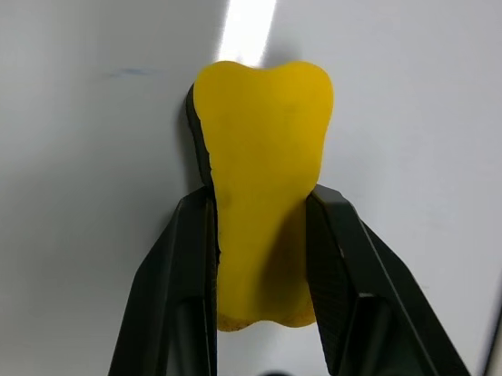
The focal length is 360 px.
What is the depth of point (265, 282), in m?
0.09
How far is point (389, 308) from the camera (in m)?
0.06
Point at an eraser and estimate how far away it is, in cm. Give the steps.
Pixel: (261, 212)
Edge pixels: (263, 69), (263, 320)
Size in pixels = 320 - 69 = 251 px
Real size ≈ 6.2 cm
Depth = focal length · real size / size in pixels = 360 · 6.2 / 251 = 8.9 cm
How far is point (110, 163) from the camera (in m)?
0.10
